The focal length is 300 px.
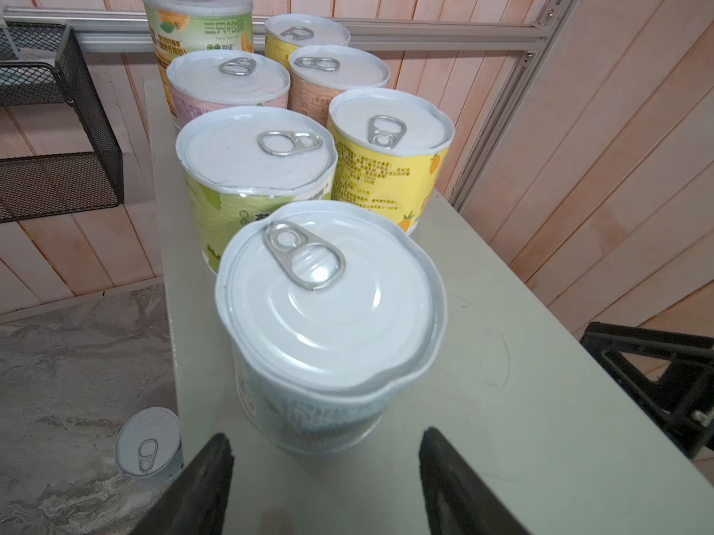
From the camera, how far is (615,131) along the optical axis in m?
0.585

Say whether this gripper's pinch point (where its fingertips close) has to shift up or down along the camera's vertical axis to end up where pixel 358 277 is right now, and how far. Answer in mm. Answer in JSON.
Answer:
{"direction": "up", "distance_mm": 50}

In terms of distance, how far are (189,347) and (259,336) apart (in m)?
0.077

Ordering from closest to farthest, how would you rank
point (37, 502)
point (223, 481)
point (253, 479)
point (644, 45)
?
point (223, 481) → point (253, 479) → point (37, 502) → point (644, 45)

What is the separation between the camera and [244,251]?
0.102 meters

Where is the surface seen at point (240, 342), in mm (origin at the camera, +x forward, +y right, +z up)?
(80, -33, -19)

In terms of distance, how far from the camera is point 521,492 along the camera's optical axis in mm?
131

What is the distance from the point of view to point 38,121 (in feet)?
1.124

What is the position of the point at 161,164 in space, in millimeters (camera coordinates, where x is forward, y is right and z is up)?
(214, -148, 73)

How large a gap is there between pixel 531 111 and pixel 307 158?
713 millimetres

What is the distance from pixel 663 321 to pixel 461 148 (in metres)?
0.494

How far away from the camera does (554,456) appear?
14.3cm

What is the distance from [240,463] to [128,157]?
0.483m

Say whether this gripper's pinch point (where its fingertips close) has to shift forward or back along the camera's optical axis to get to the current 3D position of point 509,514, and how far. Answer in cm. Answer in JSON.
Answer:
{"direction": "back", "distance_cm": 2.8}

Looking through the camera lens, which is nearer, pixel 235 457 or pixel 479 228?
pixel 235 457

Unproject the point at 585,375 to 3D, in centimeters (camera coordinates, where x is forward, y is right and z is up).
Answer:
(17.4, 12.1, -5.4)

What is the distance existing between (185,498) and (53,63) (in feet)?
1.081

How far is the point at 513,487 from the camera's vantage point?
131mm

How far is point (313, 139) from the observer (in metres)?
0.158

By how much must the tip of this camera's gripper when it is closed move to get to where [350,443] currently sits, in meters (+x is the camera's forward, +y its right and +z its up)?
(0.032, 0.008, -0.015)

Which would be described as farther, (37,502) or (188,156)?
(37,502)

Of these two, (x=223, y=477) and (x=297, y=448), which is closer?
(x=223, y=477)

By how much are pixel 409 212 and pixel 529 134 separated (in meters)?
0.650

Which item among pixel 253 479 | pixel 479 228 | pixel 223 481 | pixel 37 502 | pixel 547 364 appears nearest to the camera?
pixel 223 481

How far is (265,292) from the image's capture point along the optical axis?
94 mm

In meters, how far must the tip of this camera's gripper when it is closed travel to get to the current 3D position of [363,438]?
0.041

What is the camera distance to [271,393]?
8.3cm
